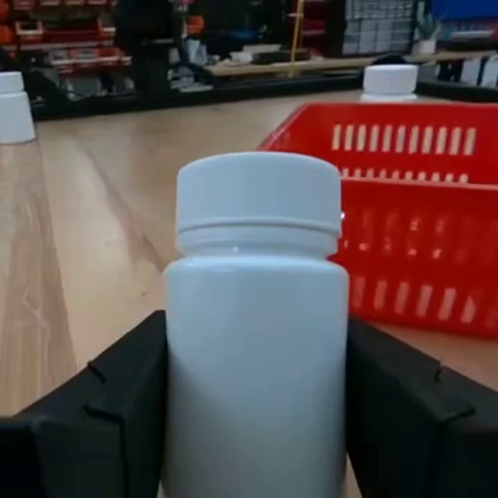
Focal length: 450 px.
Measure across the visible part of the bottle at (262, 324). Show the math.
Actual size: about 3.5 cm
Edge pixels: (167, 324), (346, 325)
Apparent size = sqrt((346 - 167)^2 + (325 - 324)^2) = 179 px
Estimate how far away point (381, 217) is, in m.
0.138
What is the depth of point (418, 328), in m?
0.159
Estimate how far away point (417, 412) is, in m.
0.065
